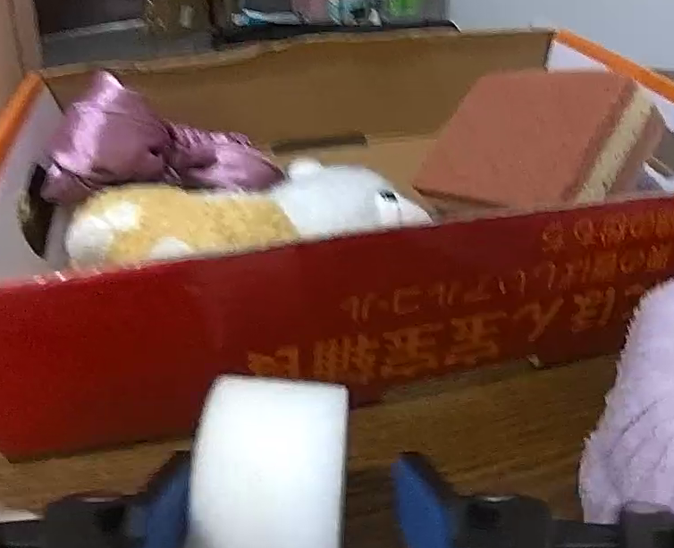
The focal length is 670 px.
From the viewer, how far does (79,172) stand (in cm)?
26.7

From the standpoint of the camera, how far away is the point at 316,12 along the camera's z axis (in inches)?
96.99

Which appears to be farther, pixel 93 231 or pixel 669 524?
pixel 93 231

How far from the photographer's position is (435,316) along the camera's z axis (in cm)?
20.1

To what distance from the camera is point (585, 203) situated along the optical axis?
0.626 feet

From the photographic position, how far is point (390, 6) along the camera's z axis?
71.01 inches

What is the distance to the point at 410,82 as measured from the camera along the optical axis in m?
0.394

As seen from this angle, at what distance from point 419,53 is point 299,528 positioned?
324 millimetres

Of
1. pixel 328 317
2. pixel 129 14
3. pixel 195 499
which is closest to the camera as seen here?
pixel 195 499

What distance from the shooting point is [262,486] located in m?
0.125

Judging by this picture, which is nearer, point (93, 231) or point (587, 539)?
point (587, 539)

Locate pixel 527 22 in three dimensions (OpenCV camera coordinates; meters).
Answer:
(0.455, -0.595, 1.463)

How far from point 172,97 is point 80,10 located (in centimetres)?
444.4

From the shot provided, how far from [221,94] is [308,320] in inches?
8.73

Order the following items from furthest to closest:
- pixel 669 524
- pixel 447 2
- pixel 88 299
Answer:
1. pixel 447 2
2. pixel 88 299
3. pixel 669 524

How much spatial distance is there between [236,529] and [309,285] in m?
0.076

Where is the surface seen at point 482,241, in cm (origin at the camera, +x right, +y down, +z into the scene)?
(4.1, -0.9, 18.8)

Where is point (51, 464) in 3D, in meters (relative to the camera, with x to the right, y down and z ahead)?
(-0.092, 0.061, 0.196)

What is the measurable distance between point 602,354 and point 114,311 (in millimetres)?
174

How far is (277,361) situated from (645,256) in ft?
0.420

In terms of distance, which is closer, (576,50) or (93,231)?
(93,231)

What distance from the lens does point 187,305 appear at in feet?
0.574

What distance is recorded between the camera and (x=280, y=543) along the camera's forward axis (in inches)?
4.81
